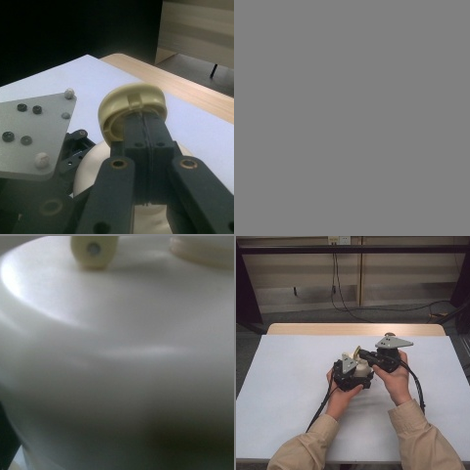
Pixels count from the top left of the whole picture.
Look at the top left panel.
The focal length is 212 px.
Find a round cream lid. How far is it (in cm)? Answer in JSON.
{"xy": [131, 104], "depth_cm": 10.0}
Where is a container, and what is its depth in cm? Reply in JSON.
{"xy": [94, 166], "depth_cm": 11.4}
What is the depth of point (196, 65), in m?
1.949
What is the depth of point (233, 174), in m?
0.253
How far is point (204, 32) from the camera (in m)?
1.375
